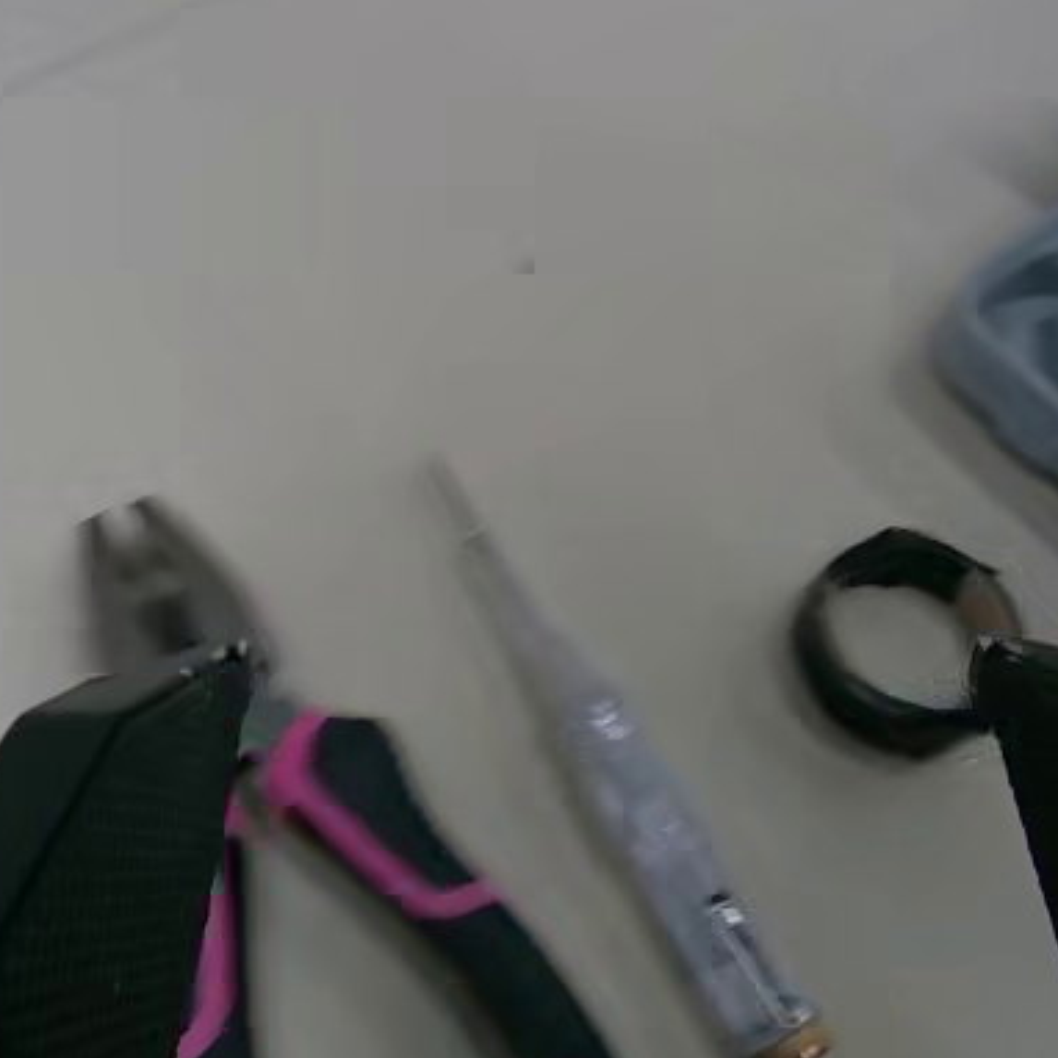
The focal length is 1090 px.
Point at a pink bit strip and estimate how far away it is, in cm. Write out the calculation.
Position in the image: (292, 779)
Edges: (281, 742), (452, 919)
Apparent size = √((452 − 281)² + (919 − 742)²) = 246 px
Real size ≈ 4.1 cm
Distance from the camera = focal length × real size ÷ apparent size = 1090 × 4.1 ÷ 246 = 18.2 cm
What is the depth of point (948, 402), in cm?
24.2
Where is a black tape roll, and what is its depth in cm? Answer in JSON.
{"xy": [901, 558], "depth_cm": 21.4}
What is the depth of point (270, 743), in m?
0.183
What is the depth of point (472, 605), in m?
0.216
